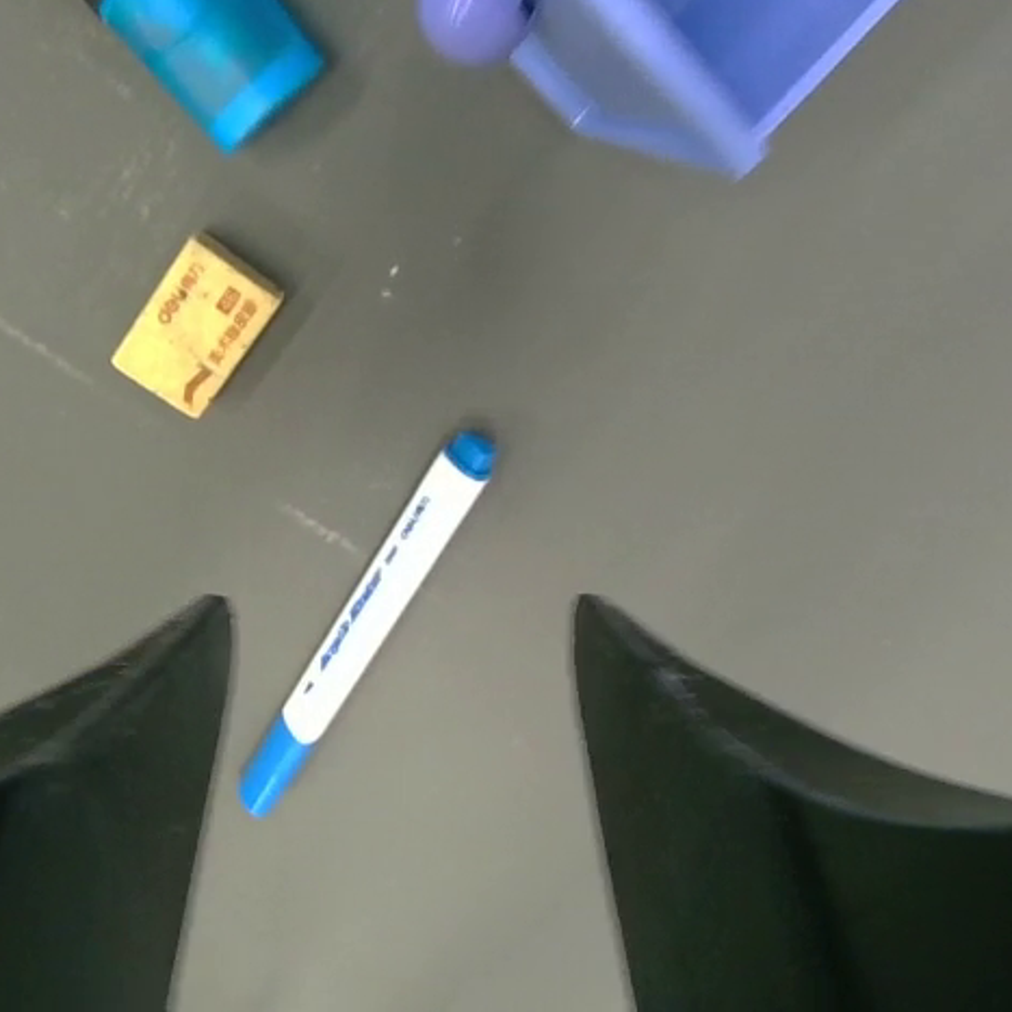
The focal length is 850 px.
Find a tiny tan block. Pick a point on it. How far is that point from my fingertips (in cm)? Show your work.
Where the fingertips would meet: pixel (401, 614), depth: about 14.9 cm
Tiny tan block: pixel (213, 306), depth: about 17.4 cm
Ahead = object depth - fingertip depth = 17.4 - 14.9 = 2.5 cm
Right of the fingertips: about -3.9 cm
Down from the fingertips: about -6.0 cm
Distance = sqrt(ahead^2 + right^2 + down^2) = sqrt(2.5^2 + (-3.9)^2 + (-6.0)^2) = 7.6 cm
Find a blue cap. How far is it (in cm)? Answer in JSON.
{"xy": [280, 757], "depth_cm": 23.1}
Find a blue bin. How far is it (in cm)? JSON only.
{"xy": [679, 68], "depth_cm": 10.3}
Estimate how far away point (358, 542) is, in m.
0.213
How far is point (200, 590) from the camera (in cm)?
21.5
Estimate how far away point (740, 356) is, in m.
0.199
